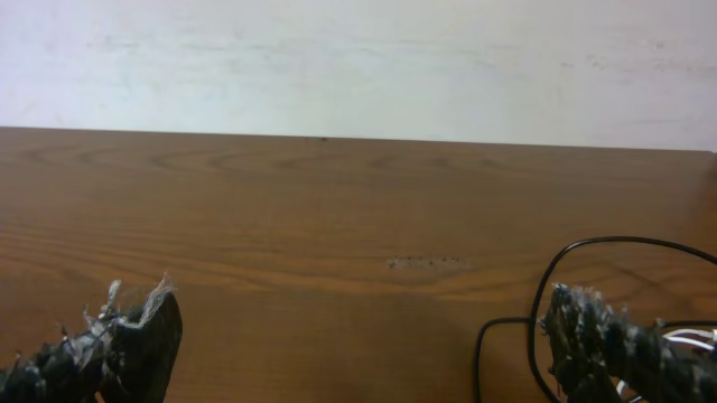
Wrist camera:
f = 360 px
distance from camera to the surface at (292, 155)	54.6 centimetres.
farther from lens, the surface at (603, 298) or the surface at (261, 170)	The surface at (261, 170).
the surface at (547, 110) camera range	55.6 centimetres.
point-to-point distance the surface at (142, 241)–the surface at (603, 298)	44.8 centimetres.
